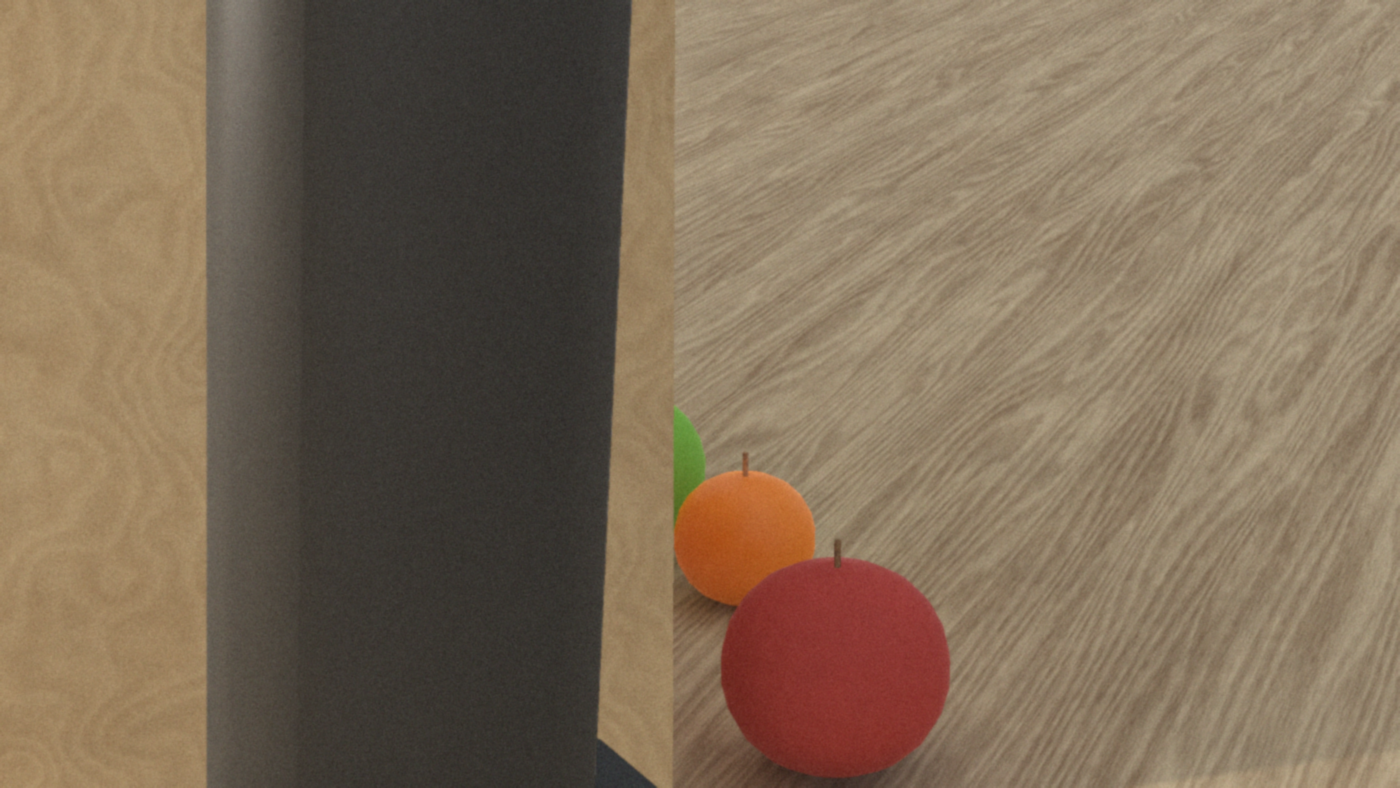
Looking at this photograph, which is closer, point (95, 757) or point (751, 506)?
point (95, 757)

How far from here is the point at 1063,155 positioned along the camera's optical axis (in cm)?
213.2

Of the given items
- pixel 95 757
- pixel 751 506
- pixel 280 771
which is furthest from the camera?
pixel 751 506

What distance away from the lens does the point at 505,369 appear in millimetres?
488

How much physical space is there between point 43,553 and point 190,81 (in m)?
0.153

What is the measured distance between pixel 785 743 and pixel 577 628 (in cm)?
43.7

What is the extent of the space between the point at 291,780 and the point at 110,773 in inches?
14.43

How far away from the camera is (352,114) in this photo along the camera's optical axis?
469mm

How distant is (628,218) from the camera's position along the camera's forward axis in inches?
33.54

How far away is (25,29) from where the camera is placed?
79.1 cm

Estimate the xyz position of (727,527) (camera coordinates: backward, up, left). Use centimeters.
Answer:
(-111.6, -5.5, -1.1)

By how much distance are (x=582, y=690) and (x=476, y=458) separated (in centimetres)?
6.2

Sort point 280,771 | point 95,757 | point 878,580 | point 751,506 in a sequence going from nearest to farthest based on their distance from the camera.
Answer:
point 280,771 < point 95,757 < point 878,580 < point 751,506

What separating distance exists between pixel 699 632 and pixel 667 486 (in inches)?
9.61

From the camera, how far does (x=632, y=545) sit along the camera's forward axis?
882 mm

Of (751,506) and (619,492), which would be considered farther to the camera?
(751,506)

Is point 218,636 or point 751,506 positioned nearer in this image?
point 218,636

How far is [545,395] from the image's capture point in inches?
19.49

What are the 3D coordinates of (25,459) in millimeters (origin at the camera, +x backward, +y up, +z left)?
(-824, -20, 205)

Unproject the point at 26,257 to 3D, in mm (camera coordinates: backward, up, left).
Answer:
(-808, 41, 201)

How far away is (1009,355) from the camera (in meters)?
1.542

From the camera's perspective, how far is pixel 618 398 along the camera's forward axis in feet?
2.844

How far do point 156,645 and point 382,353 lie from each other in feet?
1.299
